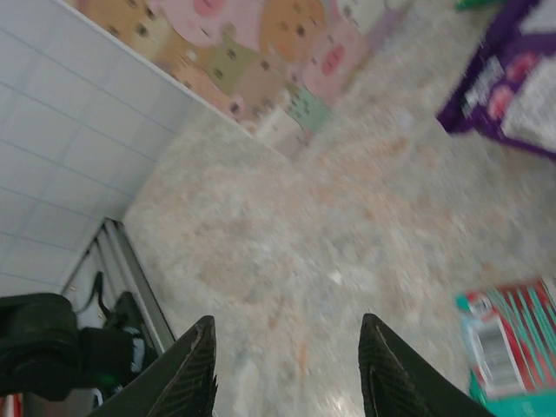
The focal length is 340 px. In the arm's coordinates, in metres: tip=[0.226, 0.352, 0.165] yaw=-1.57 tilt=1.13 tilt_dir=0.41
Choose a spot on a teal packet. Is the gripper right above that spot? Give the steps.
Teal packet: at (512, 347)
Spot straight below the gripper: (458, 371)
Gap right in the image ≈ 0.033 m
Gap up in the image ≈ 0.007 m
Image right, in the arm's axes = (cos(yaw), sin(yaw)) = (cos(-1.57), sin(-1.57)) = (0.001, -1.000)
Image up, in the arm's axes = (-sin(yaw), cos(yaw)) = (1.000, 0.001)
Move = gap right × image right + gap up × image up = 0.033 × (0.001, -1.000) + 0.007 × (1.000, 0.001) = (0.007, -0.033) m
Target = tip + move = (0.226, 0.352) + (0.007, -0.033) = (0.233, 0.319) m
Distance to move = √(0.007² + (-0.033)²) = 0.034 m
Lined up (within 0.02 m)? 0.034 ≥ 0.02, so no
